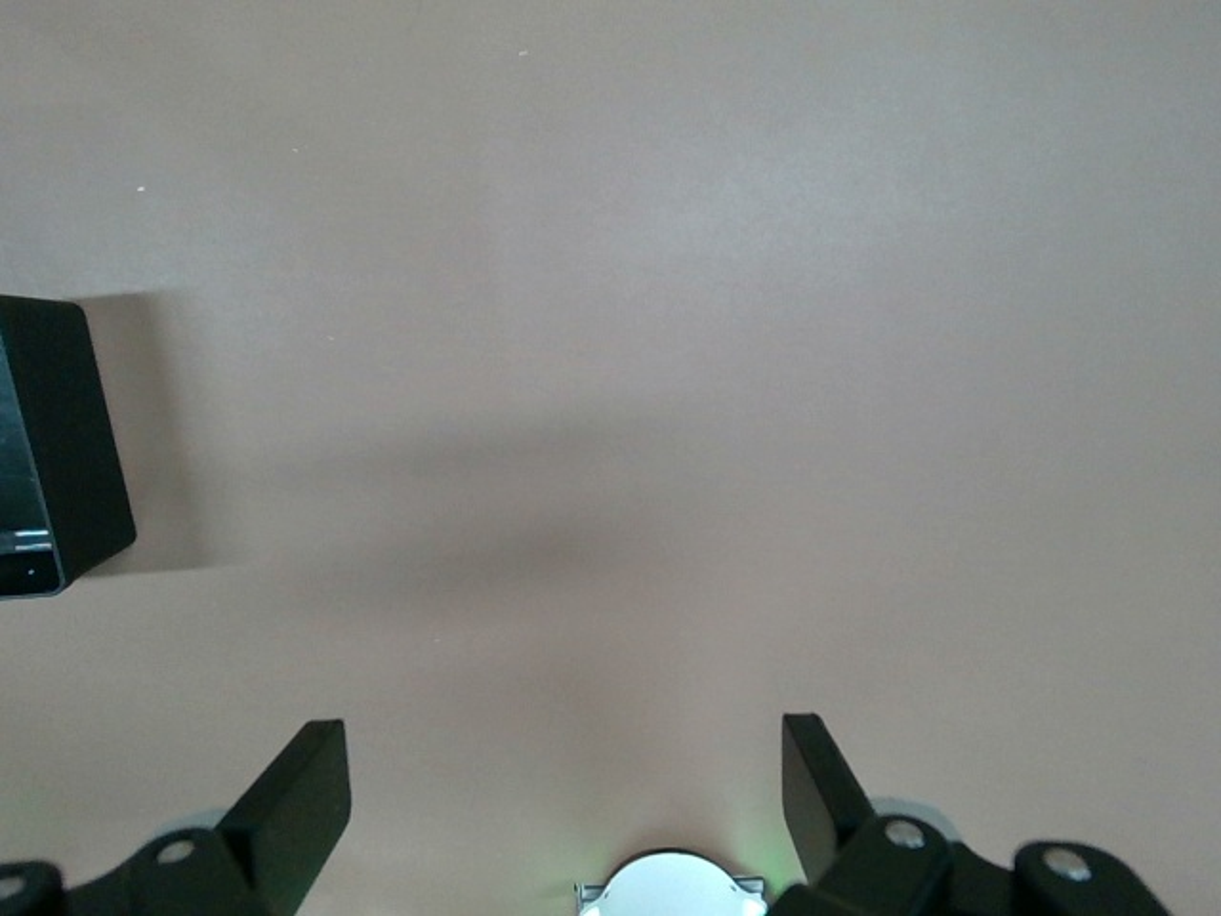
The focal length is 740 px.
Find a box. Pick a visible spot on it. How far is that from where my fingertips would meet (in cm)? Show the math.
Where the fingertips would meet: at (566, 729), depth ≈ 16.4 cm
Box: at (60, 449), depth ≈ 57.7 cm
Ahead = object depth − fingertip depth = 57.7 − 16.4 = 41.3 cm
Right of the fingertips ≈ -42.7 cm
Down from the fingertips ≈ -6.9 cm
Distance = √(ahead² + right² + down²) = √(41.3² + (-42.7)² + (-6.9)²) = 59.8 cm
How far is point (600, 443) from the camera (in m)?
0.641
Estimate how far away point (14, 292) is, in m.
0.631
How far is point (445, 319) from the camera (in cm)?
62.4
